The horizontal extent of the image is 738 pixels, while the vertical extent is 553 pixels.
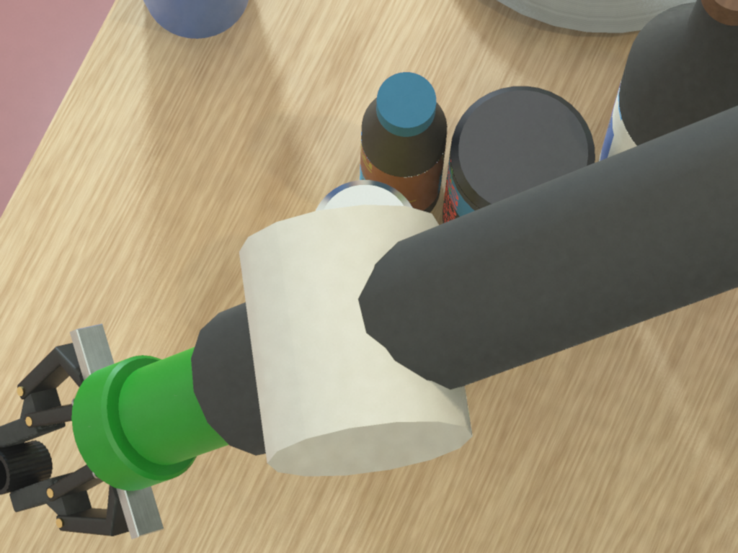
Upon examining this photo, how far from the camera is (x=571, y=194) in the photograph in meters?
1.076

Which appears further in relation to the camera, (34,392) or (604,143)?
(604,143)

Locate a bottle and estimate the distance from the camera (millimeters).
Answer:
(405, 140), 1376 millimeters

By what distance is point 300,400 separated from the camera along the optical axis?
1119mm

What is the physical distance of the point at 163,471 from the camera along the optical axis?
4.110ft

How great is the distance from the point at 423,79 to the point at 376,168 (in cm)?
6.6

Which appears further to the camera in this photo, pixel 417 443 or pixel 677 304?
pixel 417 443

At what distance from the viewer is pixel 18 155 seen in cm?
237.5

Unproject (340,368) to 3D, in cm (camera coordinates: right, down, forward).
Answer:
(-1.2, 3.8, 111.5)

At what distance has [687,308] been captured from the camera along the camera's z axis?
1472 millimetres

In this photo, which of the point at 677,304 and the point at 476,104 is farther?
the point at 476,104

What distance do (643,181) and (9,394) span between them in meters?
0.508

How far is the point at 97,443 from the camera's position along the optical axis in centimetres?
124.3

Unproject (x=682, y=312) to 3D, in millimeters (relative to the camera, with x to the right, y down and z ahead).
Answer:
(170, 19, 1471)

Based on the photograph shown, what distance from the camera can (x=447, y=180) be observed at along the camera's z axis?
1.421 metres

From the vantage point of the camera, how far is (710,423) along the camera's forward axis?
1.453 meters

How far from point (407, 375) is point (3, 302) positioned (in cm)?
41.0

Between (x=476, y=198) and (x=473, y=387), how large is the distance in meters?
0.129
